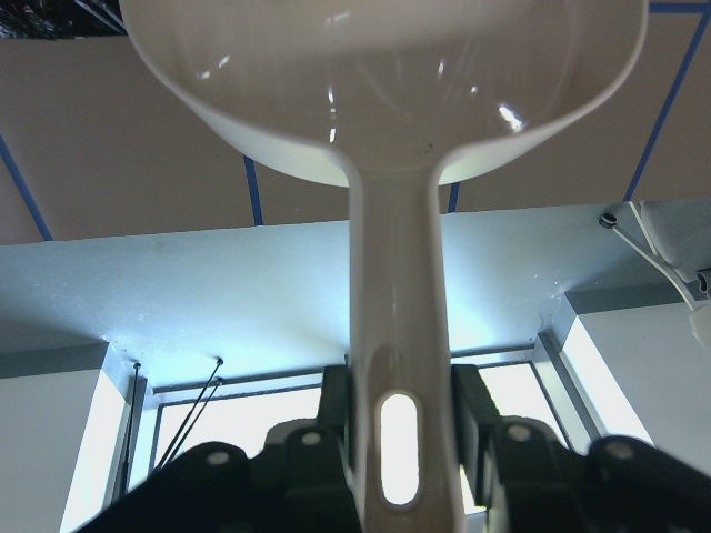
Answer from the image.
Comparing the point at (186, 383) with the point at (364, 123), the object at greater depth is the point at (186, 383).
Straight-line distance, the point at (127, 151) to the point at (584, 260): 1.74 meters.
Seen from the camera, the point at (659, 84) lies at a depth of 0.58 meters.
